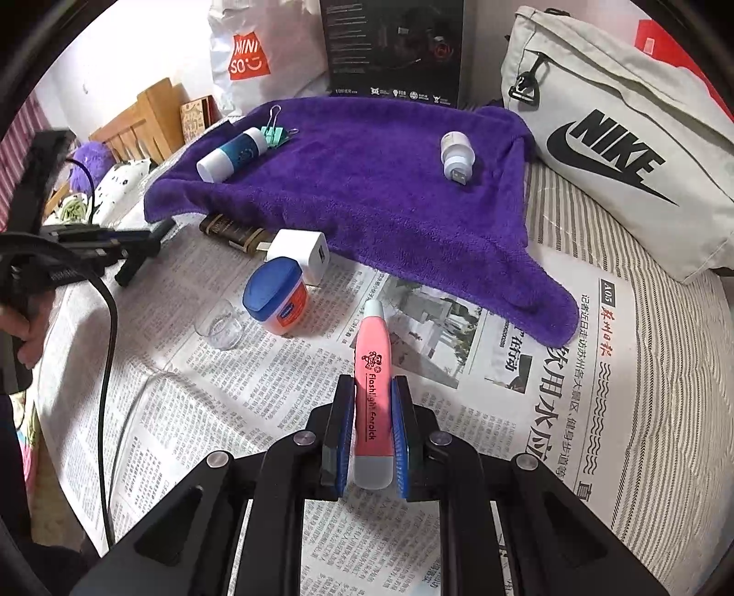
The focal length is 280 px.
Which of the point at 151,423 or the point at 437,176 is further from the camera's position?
the point at 437,176

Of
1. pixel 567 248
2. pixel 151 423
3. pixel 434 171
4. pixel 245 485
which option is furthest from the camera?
pixel 434 171

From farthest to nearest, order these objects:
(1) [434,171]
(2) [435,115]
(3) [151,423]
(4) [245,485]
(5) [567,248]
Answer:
(2) [435,115] > (1) [434,171] > (5) [567,248] > (3) [151,423] > (4) [245,485]

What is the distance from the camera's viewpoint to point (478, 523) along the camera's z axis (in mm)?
45

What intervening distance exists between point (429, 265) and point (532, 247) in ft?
0.29

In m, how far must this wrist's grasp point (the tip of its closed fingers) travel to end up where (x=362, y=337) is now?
0.03

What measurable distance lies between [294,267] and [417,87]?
0.36 meters

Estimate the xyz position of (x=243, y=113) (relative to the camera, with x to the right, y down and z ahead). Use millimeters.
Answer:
(-234, -359, 377)

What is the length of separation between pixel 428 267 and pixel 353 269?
0.159 feet

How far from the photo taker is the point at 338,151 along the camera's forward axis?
0.25m

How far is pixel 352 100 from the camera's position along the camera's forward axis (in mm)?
269

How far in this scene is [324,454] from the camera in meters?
0.07

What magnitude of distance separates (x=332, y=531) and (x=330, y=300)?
0.409 ft

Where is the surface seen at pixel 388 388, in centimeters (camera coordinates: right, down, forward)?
(0.6, 3.1, 11.2)

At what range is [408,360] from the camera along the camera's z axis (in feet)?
0.47

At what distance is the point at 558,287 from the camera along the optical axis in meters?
0.12

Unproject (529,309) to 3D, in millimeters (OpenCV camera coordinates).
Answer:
(84, -2, 135)

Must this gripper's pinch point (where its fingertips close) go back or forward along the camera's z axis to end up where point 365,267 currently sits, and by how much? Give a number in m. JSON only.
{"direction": "forward", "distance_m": 0.048}

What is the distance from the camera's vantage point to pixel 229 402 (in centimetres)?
13.1

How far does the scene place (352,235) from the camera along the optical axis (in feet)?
0.54

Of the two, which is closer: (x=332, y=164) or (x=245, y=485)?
(x=245, y=485)

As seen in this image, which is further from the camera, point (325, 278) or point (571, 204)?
point (571, 204)

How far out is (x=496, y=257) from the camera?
12.9 cm

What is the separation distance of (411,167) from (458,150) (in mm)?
45

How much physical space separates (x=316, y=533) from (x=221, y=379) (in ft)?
0.32

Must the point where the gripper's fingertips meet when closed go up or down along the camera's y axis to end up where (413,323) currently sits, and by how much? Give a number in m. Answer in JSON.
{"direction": "up", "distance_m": 0.030}

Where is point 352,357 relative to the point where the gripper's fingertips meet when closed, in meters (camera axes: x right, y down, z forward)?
(-0.012, -0.013, 0.016)
